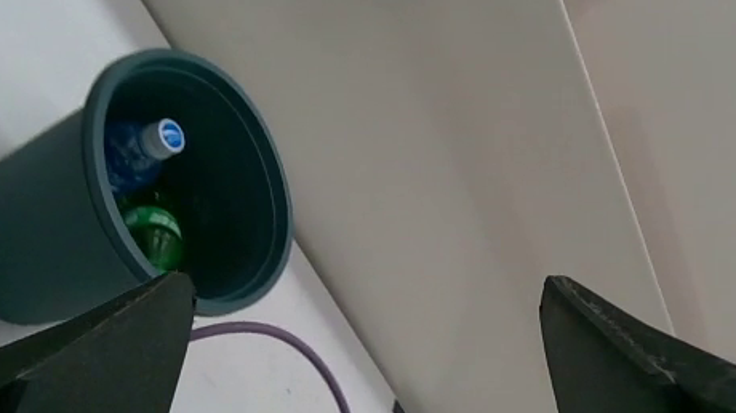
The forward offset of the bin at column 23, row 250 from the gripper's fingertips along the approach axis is 21 cm.
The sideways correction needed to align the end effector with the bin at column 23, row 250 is 29 cm left.
